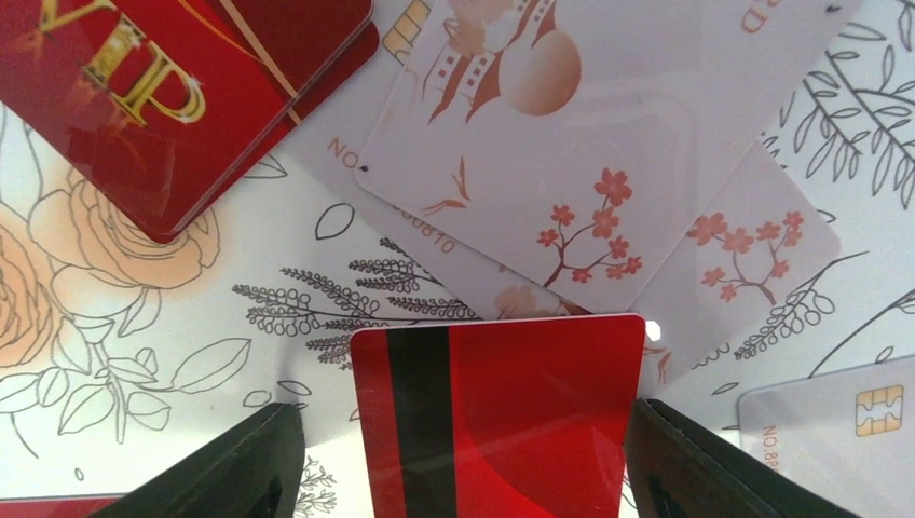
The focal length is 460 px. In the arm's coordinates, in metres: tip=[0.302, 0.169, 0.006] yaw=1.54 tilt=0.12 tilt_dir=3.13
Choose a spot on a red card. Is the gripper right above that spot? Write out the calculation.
Red card: pixel (496, 399)
Spot straight below the gripper: (468, 427)
Gap right in the image ≈ 0.006 m
Gap up in the image ≈ 0.008 m
Image right, in the arm's axes = (cos(yaw), sin(yaw)) = (cos(1.54), sin(1.54)) = (0.031, 1.000)
Image up, in the arm's axes = (-sin(yaw), cos(yaw)) = (-1.000, 0.031)
Move = gap right × image right + gap up × image up = 0.006 × (0.031, 1.000) + 0.008 × (-1.000, 0.031) = (-0.008, 0.006) m
Goal = tip + move = (0.302, 0.169) + (-0.008, 0.006) = (0.294, 0.175) m
Distance to move = √((-0.008)² + 0.006²) = 0.010 m
Lined up (within 0.02 m)? 0.010 < 0.02, so yes
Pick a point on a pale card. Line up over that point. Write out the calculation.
Pale card: pixel (586, 107)
Spot straight below the gripper: (468, 427)
Gap right in the image ≈ 0.020 m
Gap up in the image ≈ 0.063 m
Image right, in the arm's axes = (cos(yaw), sin(yaw)) = (cos(1.54), sin(1.54)) = (0.031, 1.000)
Image up, in the arm's axes = (-sin(yaw), cos(yaw)) = (-1.000, 0.031)
Move = gap right × image right + gap up × image up = 0.020 × (0.031, 1.000) + 0.063 × (-1.000, 0.031) = (-0.062, 0.022) m
Goal = tip + move = (0.302, 0.169) + (-0.062, 0.022) = (0.240, 0.191) m
Distance to move = √((-0.062)² + 0.022²) = 0.066 m
Already lined up (within 0.02 m)? 0.066 ≥ 0.02, so no
